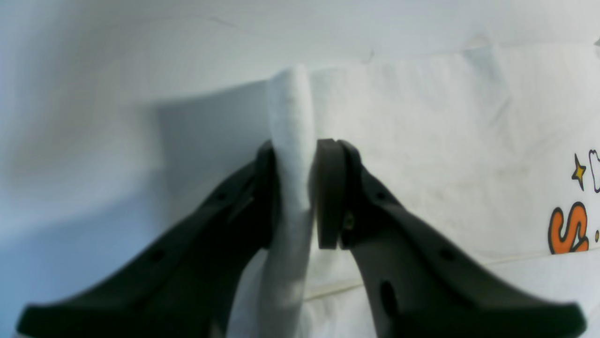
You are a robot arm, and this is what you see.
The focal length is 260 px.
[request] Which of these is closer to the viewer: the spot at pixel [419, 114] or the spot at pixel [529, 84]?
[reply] The spot at pixel [419, 114].
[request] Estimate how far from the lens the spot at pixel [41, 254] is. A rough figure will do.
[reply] 110 mm.
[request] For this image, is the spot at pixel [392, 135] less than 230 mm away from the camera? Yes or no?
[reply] Yes.
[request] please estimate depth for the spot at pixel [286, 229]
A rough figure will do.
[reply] 100 mm.
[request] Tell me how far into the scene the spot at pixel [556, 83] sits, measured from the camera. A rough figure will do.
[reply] 213 mm.
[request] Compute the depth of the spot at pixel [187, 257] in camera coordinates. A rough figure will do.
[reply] 63 mm.
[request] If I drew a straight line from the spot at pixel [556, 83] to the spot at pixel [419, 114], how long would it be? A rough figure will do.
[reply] 151 mm.
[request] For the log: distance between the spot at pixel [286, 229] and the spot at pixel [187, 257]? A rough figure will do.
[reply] 43 mm.
